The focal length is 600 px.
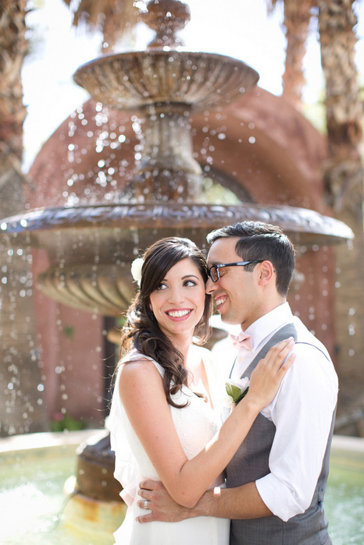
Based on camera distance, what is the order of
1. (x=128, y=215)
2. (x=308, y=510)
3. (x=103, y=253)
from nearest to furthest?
(x=308, y=510) → (x=128, y=215) → (x=103, y=253)

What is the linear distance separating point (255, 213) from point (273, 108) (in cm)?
644

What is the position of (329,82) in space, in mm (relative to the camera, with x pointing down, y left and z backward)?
(-3037, -2346, -9516)

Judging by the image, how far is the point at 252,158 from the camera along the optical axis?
32.7 ft

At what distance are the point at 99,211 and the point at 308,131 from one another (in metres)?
6.75

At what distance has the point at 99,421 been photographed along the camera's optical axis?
8969mm

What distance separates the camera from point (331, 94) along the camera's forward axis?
947 centimetres

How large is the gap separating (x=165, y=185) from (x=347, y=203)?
5.49m

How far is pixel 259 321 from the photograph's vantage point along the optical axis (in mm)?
2094

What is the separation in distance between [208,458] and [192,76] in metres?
3.02

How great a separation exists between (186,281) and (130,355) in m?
0.39

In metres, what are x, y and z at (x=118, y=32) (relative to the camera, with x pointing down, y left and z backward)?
(-4.31, 1.14, -10.70)

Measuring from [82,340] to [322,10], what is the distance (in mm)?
6474

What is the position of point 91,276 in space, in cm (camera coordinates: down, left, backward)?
(3, 60, -395)

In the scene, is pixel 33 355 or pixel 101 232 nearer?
pixel 101 232

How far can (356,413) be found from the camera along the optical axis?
8.63 m

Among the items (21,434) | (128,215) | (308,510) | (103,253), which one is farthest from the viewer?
(21,434)

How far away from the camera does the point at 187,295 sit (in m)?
2.34

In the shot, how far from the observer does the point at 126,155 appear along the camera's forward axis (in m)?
9.69

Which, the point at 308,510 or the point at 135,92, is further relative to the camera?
the point at 135,92

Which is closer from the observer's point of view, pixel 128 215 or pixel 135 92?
pixel 128 215

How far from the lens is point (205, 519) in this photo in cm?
207

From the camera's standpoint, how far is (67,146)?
8836 millimetres
